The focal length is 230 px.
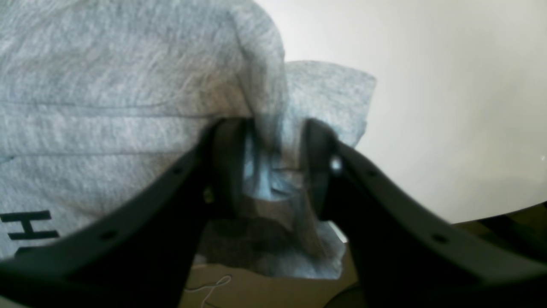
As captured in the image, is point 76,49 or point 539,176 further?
point 539,176

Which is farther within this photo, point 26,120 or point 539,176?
point 539,176

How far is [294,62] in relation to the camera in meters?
0.124

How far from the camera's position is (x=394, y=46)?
141mm

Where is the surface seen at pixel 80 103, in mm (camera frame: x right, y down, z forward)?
(-98, -26, 117)

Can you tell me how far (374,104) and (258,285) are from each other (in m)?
1.211

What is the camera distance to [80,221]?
13.7cm

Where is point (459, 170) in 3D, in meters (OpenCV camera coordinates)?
(0.146, 0.012, 0.184)

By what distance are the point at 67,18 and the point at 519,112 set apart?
0.957ft

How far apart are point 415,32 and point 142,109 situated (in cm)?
16.2

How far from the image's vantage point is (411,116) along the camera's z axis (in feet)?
0.524

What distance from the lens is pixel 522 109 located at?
17.4 cm

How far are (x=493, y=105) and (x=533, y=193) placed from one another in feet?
0.364

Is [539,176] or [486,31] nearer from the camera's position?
[486,31]

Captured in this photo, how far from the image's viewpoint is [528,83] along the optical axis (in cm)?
16.7

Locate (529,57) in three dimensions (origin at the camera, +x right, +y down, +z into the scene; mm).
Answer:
(178, -67, 159)

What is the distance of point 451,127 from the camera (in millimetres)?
168

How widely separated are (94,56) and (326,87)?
4.68 inches

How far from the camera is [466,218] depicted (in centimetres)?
20.5

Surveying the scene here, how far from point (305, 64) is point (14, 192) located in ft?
0.583

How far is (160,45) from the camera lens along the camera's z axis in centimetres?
11.8
